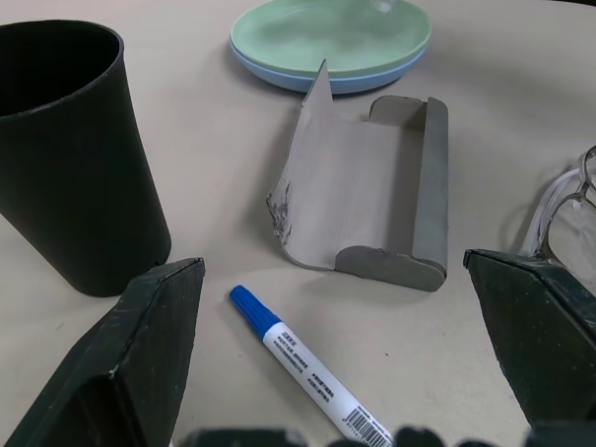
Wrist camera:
- depth to pixel (244, 38): 14 inches
- pixel (445, 223) observed depth: 7 inches
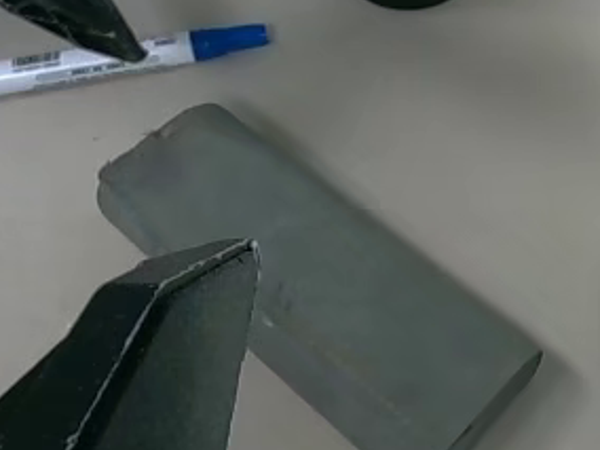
- depth to the blue-capped marker at pixel (45, 72): 13 inches
- the grey case at pixel (317, 296) observed depth: 10 inches
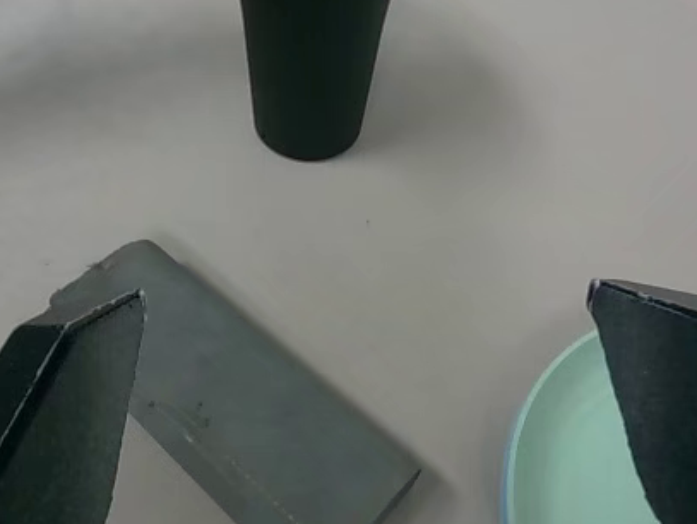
- depth to pixel (548, 76): 16 inches
- pixel (45, 124) observed depth: 14 inches
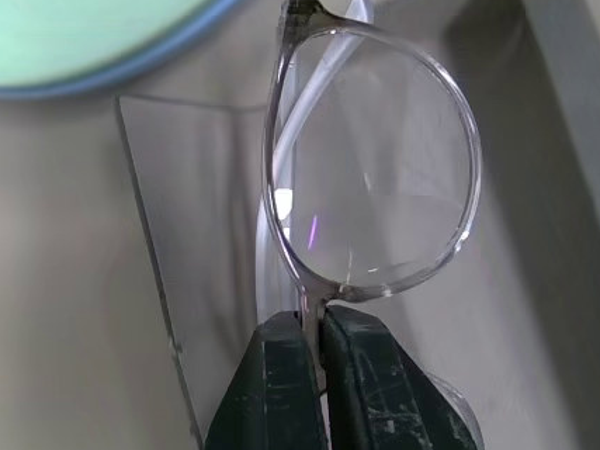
- depth to the blue plate at pixel (186, 35): 7 inches
- pixel (538, 421) observed depth: 5 inches
